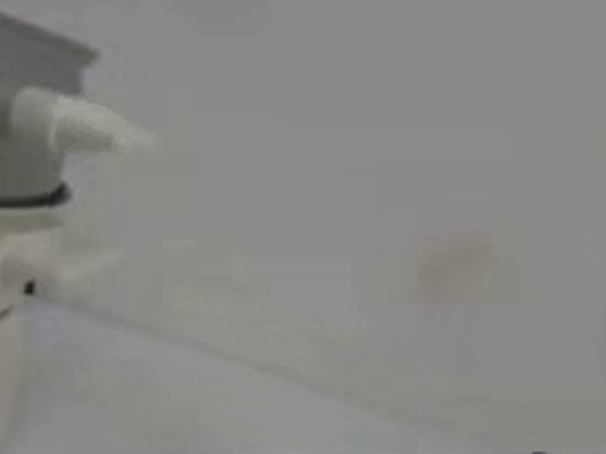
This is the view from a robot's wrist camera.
Q1. I want to know how far the point at column 176, row 298 is from the camera.
(a) 27.5 inches (b) 57.1 inches
A1. a

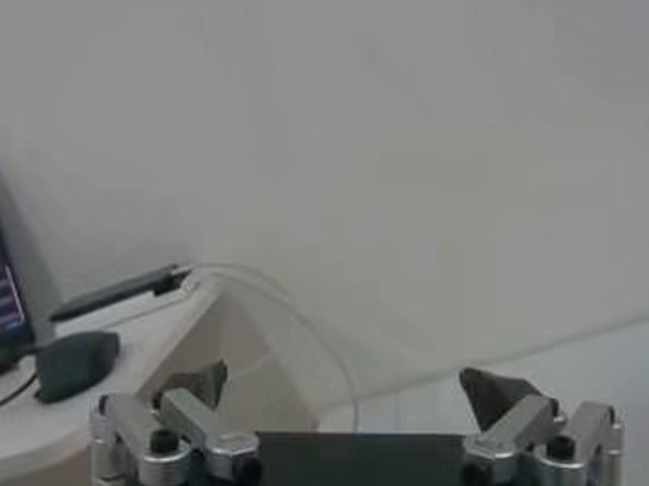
Q2. I want to know how far the point at column 95, row 174 is from the camera.
(a) 13.8 inches (b) 6.4 inches (c) 29.8 inches (d) 64.2 inches
A2. c

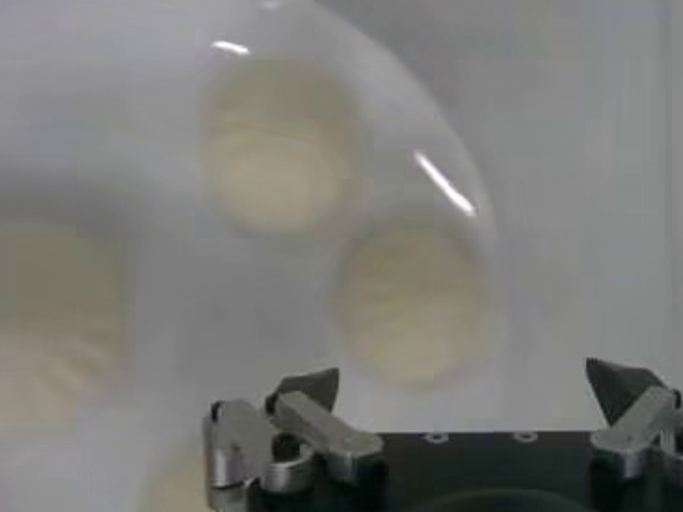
Q3. I want to know how far the buns at column 410, row 300 is from the camera.
(a) 9.5 inches (b) 6.7 inches (c) 13.6 inches
A3. c

